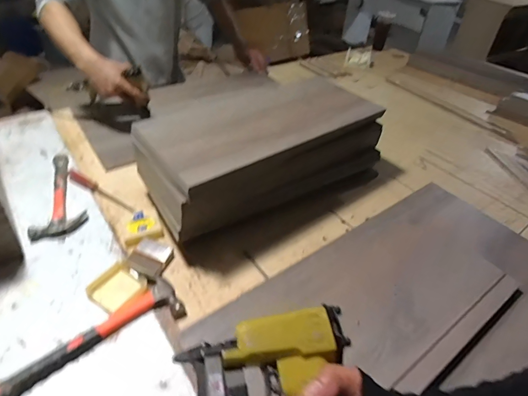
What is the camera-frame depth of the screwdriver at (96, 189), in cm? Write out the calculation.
Edges: (68, 171), (134, 212)
True size parallel to the image plane ≈ 17.1 cm
Apparent size = √((134 − 68)² + (212 − 171)²) = 78 px
Focal length ≈ 360 px
Depth = focal length × true size / apparent size = 360 × 17.1 / 78 = 78.9 cm
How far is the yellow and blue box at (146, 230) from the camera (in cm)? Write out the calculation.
Edges: (125, 229), (162, 229)
True size parallel to the image plane ≈ 7.4 cm
Apparent size = 162 − 125 = 37 px
Depth = focal length × true size / apparent size = 360 × 7.4 / 37 = 72.0 cm
